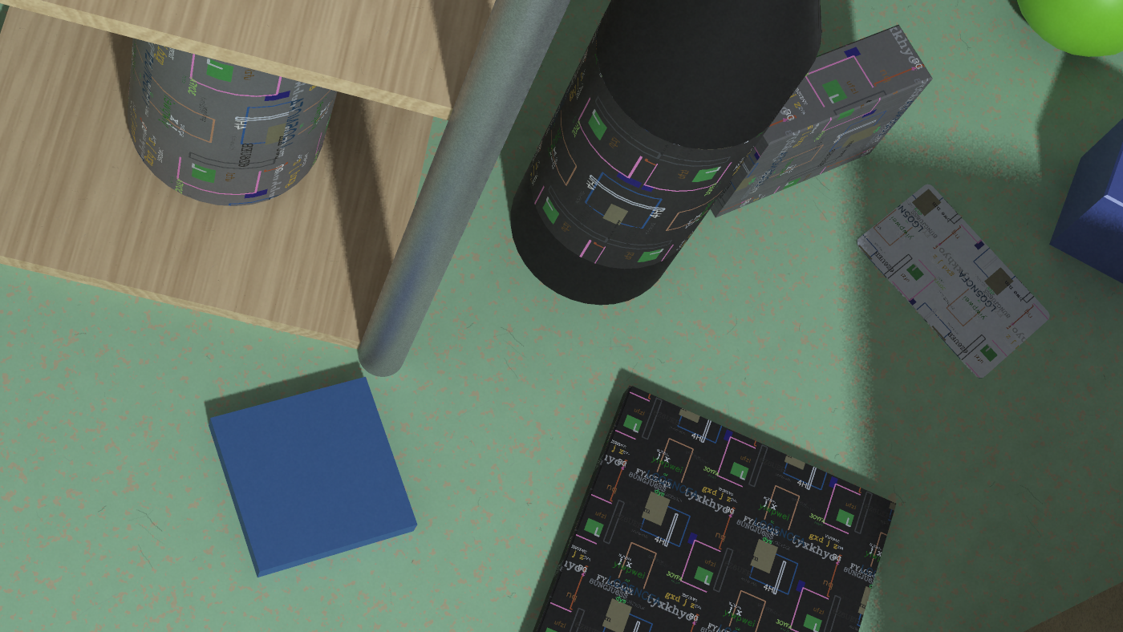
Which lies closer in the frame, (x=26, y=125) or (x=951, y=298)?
(x=26, y=125)

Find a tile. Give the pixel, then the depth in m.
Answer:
[311, 476], 0.766 m

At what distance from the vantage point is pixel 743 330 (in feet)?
2.791

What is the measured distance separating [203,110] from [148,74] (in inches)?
1.08

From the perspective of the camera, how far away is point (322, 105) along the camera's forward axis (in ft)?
2.474

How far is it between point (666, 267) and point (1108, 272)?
0.750 feet

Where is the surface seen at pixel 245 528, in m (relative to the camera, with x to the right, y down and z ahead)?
(-0.125, 0.084, 0.751)

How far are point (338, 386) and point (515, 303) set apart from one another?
92mm

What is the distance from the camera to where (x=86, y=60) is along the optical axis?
0.814 meters

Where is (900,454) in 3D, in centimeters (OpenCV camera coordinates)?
(15.1, 6.2, 84.6)

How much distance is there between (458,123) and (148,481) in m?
0.239

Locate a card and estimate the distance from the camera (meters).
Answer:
(953,280), 0.887 meters

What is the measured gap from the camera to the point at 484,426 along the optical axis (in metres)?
0.803

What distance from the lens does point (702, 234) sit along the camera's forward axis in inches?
34.04

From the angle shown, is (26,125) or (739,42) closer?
(739,42)

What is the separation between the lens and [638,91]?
687mm

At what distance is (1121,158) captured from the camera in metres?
0.870

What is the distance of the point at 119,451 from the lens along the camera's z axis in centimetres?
76.1

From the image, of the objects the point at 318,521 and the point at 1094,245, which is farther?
the point at 1094,245
